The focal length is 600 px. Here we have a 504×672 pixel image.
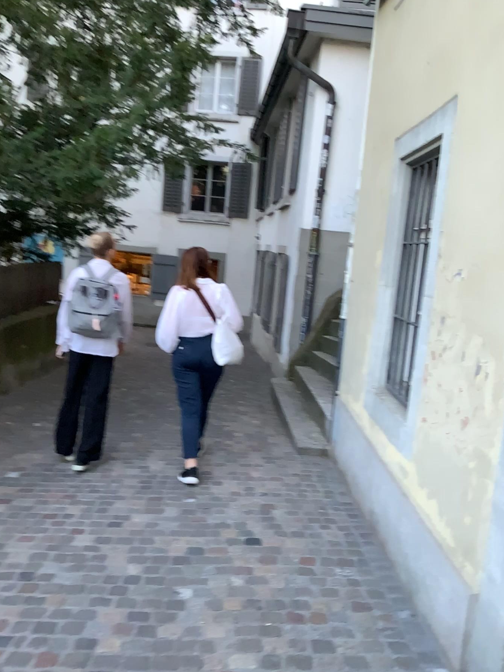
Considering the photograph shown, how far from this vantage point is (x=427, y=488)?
8.79 ft

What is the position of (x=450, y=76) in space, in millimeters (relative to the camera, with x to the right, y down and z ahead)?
(892, -1167, 2691)

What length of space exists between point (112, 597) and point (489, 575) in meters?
1.60

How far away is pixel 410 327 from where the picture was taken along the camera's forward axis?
3227mm

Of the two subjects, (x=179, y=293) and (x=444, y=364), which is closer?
(x=444, y=364)

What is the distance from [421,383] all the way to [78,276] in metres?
2.51

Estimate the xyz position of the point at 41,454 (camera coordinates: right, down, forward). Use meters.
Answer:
(-1.60, 0.90, 4.57)

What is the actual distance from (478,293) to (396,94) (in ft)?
6.53

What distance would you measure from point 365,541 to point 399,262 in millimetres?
1609

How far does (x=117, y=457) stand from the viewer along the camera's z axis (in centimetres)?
459

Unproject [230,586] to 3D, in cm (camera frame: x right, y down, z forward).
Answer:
(-10, 116, 278)

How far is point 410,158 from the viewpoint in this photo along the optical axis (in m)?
3.30

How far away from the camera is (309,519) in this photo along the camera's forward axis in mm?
3598

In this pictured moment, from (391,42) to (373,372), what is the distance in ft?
7.25

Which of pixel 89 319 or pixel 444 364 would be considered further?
pixel 89 319

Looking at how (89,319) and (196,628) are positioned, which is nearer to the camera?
(196,628)

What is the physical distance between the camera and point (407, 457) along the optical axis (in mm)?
2882

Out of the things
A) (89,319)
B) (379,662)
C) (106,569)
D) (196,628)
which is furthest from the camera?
(89,319)

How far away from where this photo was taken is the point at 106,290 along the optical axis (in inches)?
168

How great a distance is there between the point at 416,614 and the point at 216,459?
7.65ft

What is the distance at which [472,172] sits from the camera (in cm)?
236

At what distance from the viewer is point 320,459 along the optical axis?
4.77 meters

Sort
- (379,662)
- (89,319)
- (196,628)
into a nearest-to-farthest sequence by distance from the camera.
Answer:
(379,662), (196,628), (89,319)
